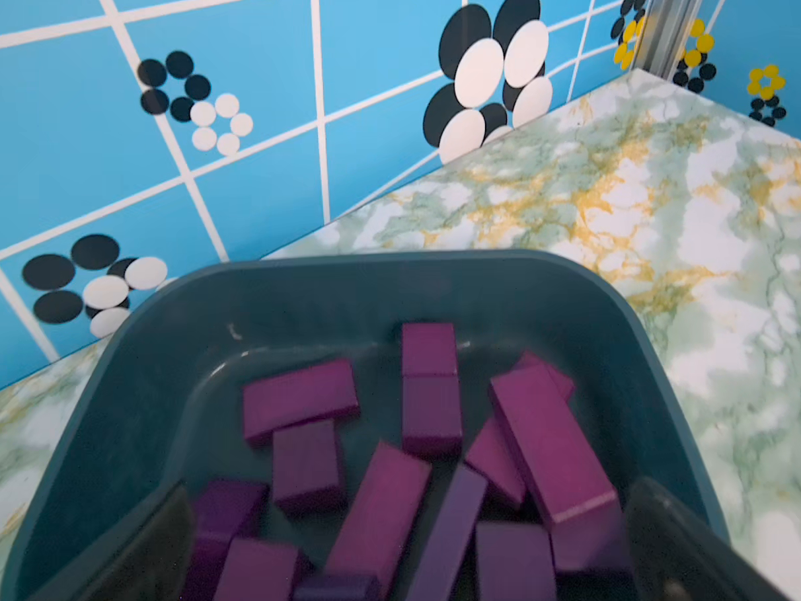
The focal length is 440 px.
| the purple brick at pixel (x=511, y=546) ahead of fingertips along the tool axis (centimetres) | 4.4 |
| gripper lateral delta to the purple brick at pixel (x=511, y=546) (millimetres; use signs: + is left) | -44 |
